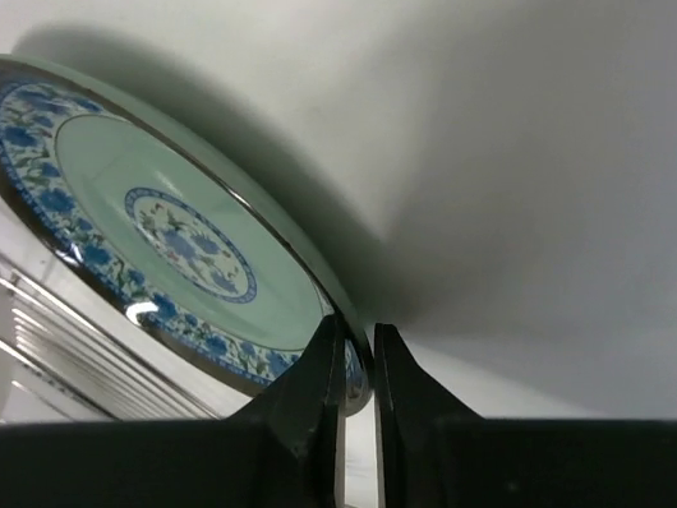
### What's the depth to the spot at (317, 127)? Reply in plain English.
The z-distance from the camera to the spot at (317, 127) is 9.7 cm.

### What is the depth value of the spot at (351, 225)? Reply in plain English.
The camera's distance to the spot at (351, 225) comes out to 11.5 cm.

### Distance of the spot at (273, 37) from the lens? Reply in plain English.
The camera's distance to the spot at (273, 37) comes out to 8.7 cm.

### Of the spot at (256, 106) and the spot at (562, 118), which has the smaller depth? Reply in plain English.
Measured from the camera, the closer of the spot at (256, 106) and the spot at (562, 118) is the spot at (562, 118).

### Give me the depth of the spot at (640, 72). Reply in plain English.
Along the camera's viewing axis, the spot at (640, 72) is 6.1 cm out.

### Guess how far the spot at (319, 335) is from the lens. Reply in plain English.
From where the picture was taken, the spot at (319, 335) is about 12.6 cm away.

